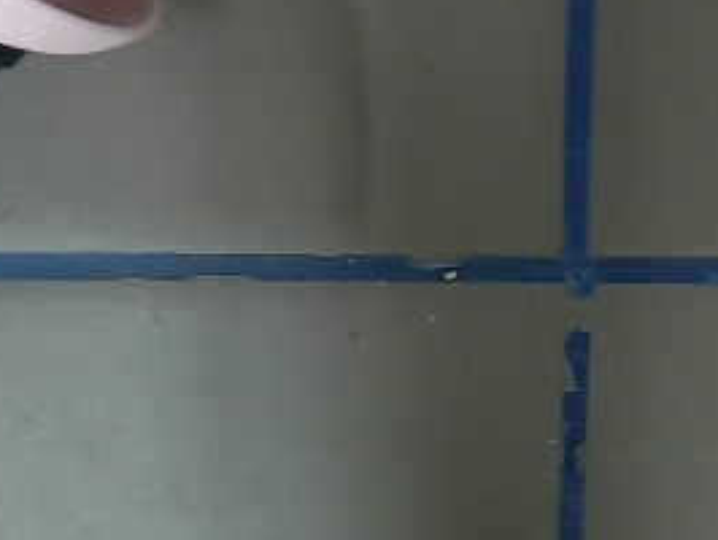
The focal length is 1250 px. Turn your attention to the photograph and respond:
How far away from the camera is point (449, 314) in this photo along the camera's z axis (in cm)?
47.8

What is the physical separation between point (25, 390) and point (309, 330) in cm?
11.0

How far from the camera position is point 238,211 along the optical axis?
0.468 meters

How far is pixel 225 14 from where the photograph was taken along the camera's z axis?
46.2 cm

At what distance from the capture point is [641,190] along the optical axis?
0.480m

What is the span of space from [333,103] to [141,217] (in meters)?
0.083

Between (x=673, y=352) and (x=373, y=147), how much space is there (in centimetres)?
13.9

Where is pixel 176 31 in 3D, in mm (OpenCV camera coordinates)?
(-67, -87, 461)

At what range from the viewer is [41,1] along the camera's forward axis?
0.314m

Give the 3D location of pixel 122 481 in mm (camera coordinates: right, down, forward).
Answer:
(-91, 82, 473)

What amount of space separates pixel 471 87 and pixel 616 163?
0.062 m

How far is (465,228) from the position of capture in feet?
1.561

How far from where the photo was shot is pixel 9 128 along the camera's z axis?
0.459 m

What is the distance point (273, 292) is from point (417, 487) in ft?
0.308

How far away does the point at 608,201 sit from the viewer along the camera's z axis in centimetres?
47.9

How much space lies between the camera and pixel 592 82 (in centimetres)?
47.5

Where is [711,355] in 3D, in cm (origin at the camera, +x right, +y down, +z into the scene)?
(13.4, 3.3, 48.8)

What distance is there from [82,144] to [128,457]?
0.393 feet
